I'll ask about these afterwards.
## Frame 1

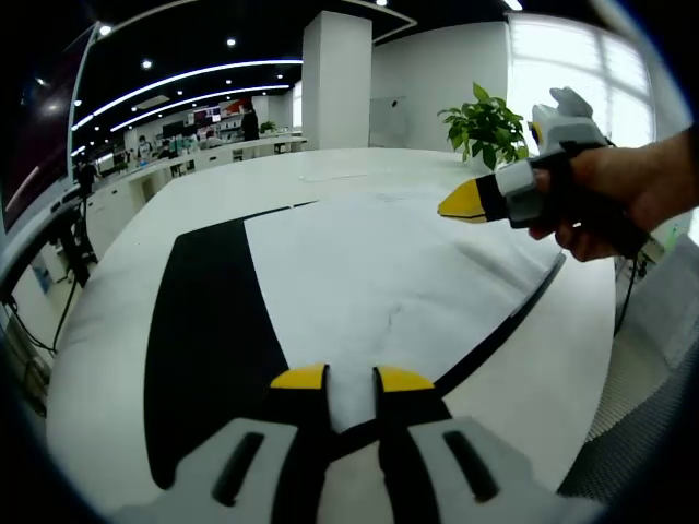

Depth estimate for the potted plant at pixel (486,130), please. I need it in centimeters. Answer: 64.7 cm
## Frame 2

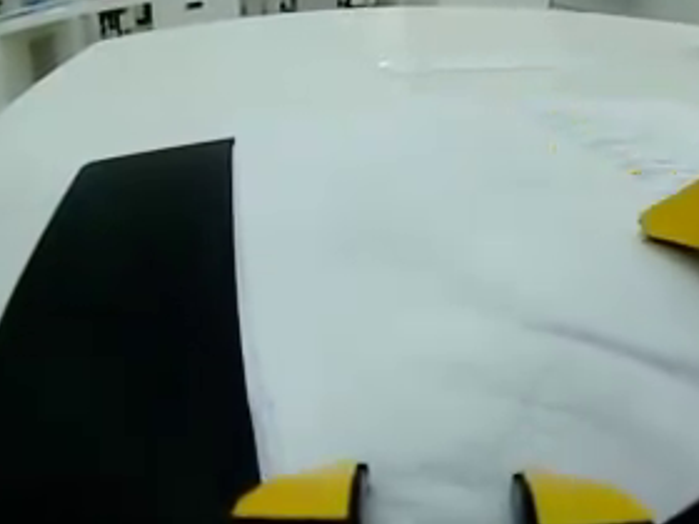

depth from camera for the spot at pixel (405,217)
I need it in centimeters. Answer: 23.2 cm
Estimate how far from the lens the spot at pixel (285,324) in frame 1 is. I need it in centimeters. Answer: 15.0 cm
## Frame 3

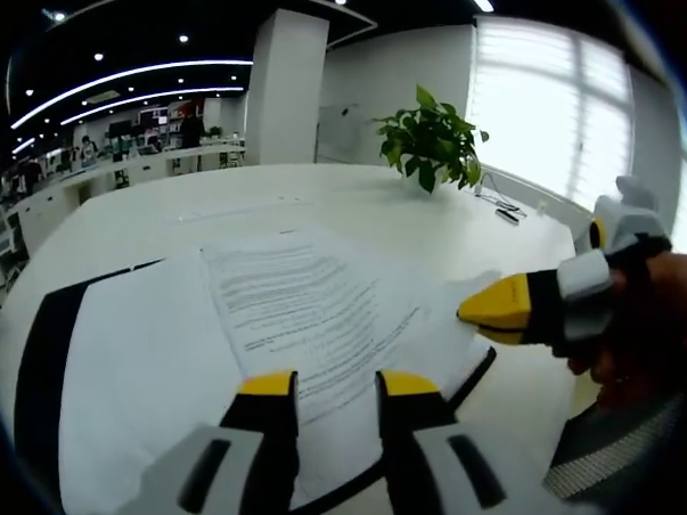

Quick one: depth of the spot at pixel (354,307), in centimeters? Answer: 21.7 cm
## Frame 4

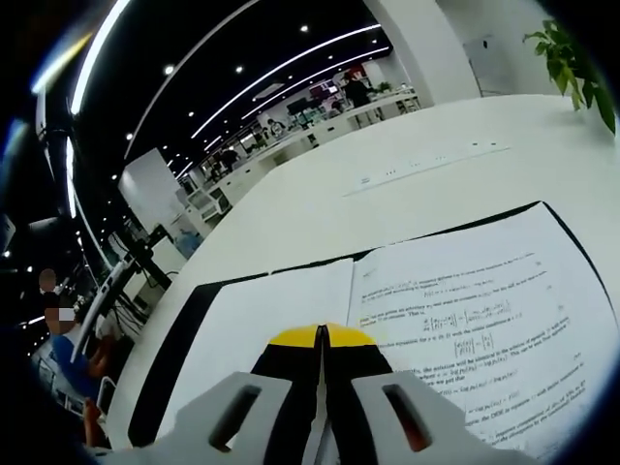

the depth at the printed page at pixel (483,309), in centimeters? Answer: 8.2 cm
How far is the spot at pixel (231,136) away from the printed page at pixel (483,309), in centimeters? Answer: 647.2 cm
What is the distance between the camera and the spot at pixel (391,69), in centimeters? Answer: 433.2 cm
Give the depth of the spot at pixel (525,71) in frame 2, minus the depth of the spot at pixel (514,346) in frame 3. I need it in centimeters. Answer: 30.0 cm
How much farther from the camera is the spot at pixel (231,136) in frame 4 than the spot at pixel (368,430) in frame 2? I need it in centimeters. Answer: 499.2 cm
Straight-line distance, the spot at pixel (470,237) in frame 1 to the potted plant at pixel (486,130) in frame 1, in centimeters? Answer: 71.1 cm
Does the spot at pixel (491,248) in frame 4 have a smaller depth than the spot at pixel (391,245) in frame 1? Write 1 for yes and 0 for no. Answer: 1
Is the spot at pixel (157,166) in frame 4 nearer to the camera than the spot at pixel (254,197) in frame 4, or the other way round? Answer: The spot at pixel (254,197) in frame 4
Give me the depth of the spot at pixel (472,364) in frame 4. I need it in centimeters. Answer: 6.4 cm
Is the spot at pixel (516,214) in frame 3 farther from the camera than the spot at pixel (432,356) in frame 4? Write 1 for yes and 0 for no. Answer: 1
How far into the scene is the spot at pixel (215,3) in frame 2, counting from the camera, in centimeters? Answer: 205.6 cm
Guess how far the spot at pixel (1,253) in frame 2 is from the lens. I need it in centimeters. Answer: 23.7 cm
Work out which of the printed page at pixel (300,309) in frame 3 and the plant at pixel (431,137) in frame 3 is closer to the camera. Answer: The printed page
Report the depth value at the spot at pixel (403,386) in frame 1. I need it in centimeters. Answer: 8.8 cm
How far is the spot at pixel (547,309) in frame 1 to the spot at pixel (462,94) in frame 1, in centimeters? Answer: 299.6 cm
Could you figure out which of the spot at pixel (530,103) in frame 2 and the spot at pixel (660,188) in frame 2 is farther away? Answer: The spot at pixel (530,103) in frame 2
